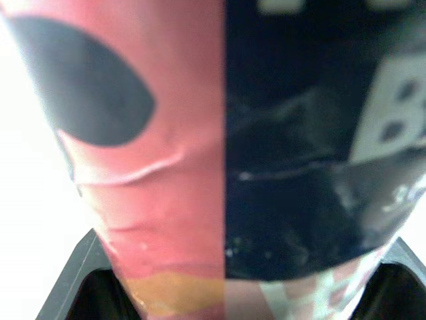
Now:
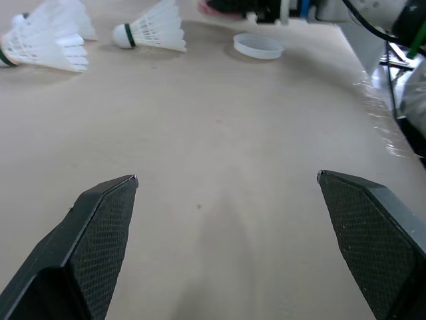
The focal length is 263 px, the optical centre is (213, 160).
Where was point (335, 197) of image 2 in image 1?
on the gripper
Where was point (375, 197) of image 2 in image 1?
on the gripper
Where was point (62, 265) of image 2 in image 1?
on the gripper
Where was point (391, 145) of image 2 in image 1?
out of view
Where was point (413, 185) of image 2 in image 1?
out of view
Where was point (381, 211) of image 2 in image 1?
on the gripper
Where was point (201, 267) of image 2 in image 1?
out of view
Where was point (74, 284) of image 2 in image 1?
on the gripper
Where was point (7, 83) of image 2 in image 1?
out of view
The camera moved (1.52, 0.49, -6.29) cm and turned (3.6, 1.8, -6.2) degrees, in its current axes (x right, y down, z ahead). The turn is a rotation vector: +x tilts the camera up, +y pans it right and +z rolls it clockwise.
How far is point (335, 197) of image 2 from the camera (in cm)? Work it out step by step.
In image 1: it moves with the camera, so can't triangulate
Depth by eye ≈ 9.2 cm
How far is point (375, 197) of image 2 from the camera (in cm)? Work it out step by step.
In image 1: it moves with the camera, so can't triangulate
Depth by eye ≈ 7.1 cm
